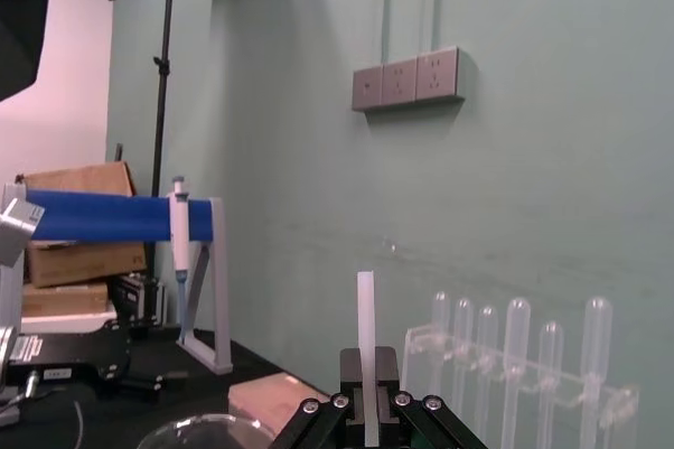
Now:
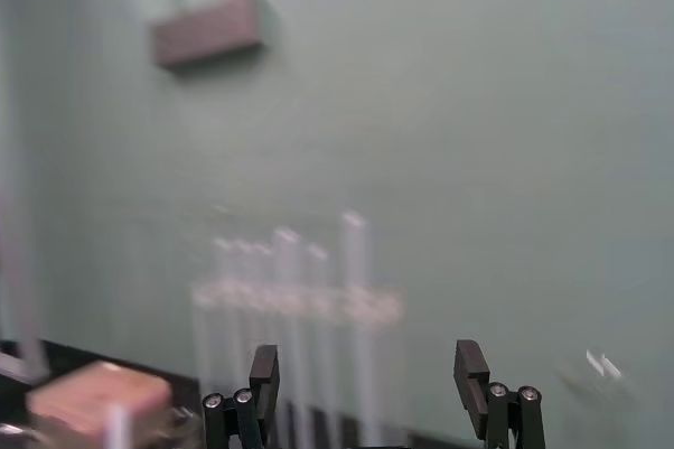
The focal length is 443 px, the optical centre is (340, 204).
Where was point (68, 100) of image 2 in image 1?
[271, 130]
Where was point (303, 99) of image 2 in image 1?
[495, 154]
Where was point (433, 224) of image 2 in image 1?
[631, 307]
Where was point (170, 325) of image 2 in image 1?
[323, 347]
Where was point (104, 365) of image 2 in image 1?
[287, 378]
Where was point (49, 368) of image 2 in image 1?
[231, 363]
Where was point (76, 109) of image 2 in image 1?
[276, 138]
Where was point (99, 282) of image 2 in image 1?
[266, 293]
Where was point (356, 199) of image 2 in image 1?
[539, 264]
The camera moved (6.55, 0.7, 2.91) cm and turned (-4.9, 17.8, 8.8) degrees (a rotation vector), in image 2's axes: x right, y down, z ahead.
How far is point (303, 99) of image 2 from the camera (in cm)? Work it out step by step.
Same point in image 1: (495, 154)
Lens distortion: small
Corrected for the turn = (495, 154) rotated by (4.9, -17.8, -8.8) degrees = (341, 107)
Shift in x = 341 - 303 = 38 px
Pixels from centre = 341 - 340 = 1 px
Depth = (focal length * move right - pixels from centre * move ahead) / shift = (443 * 6.55 - 1 * 2.91) / 38 = (2901.65 - 2.91) / 38 = 2898.74 / 38 = 76.3 cm
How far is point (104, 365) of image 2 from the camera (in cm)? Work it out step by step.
Same point in image 1: (287, 378)
Lens distortion: small
Corrected for the turn = (287, 378) rotated by (4.9, -17.8, -8.8) degrees = (169, 365)
Shift in x = 169 - 104 = 65 px
Pixels from centre = 169 - 340 = -171 px
Depth = (focal length * move right - pixels from centre * move ahead) / shift = (443 * 6.55 - (-171) * 2.91) / 65 = (2901.65 - (-497.61)) / 65 = 3399.26 / 65 = 52.3 cm
